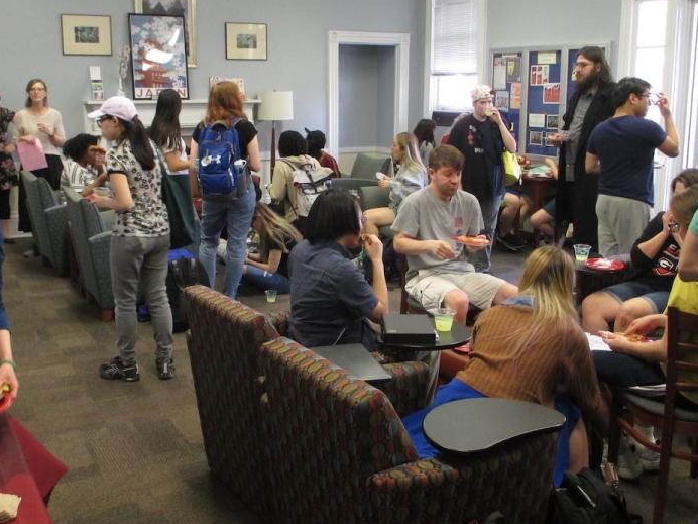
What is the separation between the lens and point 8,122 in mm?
7471

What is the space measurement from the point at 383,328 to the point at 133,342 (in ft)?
6.22

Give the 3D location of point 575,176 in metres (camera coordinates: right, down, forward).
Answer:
(1.62, -0.61, 5.60)

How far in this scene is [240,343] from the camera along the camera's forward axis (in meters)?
2.62

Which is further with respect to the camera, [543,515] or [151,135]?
[151,135]

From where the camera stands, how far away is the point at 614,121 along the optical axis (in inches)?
189

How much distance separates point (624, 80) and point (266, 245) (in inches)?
104

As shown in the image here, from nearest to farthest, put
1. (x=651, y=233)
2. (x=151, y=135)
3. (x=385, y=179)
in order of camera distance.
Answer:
(x=651, y=233) < (x=151, y=135) < (x=385, y=179)

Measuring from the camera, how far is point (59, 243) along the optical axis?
6393mm

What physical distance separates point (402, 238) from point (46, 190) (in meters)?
3.54

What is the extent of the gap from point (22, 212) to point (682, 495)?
6.69 m

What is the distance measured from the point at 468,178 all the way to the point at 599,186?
3.94ft

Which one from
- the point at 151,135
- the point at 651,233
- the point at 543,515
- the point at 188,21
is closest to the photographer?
the point at 543,515

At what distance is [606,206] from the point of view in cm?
494

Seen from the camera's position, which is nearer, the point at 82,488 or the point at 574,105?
the point at 82,488

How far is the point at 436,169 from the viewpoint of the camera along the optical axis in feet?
13.1

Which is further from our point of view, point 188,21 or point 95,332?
point 188,21

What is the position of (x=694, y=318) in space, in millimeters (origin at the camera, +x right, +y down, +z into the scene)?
(1109, 181, 2526)

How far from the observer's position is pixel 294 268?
122 inches

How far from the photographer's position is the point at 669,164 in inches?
273

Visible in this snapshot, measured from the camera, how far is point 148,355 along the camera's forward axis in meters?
4.62

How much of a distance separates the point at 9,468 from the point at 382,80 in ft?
30.3

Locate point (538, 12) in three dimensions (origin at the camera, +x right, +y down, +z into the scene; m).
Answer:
(1.92, -2.53, 7.94)
